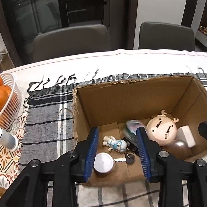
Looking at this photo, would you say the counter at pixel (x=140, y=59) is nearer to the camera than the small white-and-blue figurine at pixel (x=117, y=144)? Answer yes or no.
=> No
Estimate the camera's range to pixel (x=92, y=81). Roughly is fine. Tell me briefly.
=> From the lens, pixel (x=92, y=81) is about 42 cm away.
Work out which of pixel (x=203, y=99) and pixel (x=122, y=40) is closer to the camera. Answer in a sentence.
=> Of pixel (x=122, y=40) and pixel (x=203, y=99), the one nearer the lens is pixel (x=203, y=99).
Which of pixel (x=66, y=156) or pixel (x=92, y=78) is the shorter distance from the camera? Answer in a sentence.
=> Weighing pixel (x=66, y=156) against pixel (x=92, y=78) for camera distance, the nearer is pixel (x=66, y=156).
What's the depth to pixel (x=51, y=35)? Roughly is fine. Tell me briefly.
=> The depth of pixel (x=51, y=35) is 48 cm.
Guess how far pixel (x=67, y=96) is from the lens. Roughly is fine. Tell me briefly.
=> Measured from the camera, pixel (x=67, y=96) is 39 cm away.
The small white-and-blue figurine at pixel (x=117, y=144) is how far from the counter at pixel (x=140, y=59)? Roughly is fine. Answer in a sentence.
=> The real-world distance between the counter at pixel (x=140, y=59) and the small white-and-blue figurine at pixel (x=117, y=144) is approximately 38 cm.
